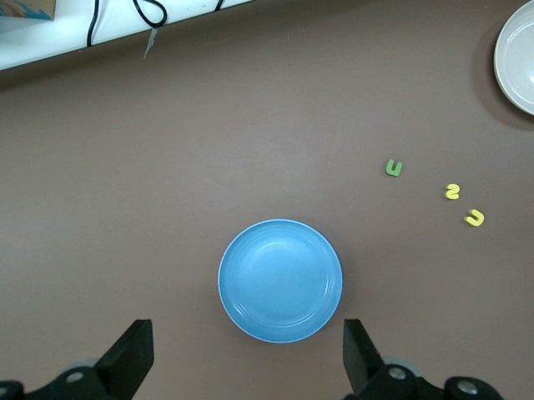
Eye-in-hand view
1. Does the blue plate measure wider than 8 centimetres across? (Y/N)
Y
